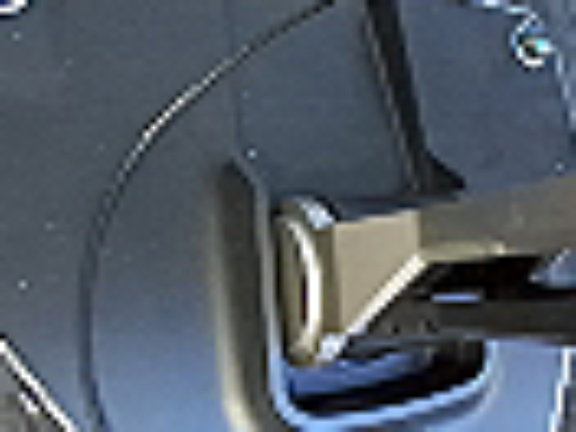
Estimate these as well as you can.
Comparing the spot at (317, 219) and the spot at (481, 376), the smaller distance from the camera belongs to the spot at (317, 219).
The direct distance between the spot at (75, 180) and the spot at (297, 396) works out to 25.4 centimeters.
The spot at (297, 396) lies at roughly 51.2 centimeters from the camera.
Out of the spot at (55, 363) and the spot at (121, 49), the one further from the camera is the spot at (121, 49).
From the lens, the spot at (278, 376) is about 44.5 centimeters away.
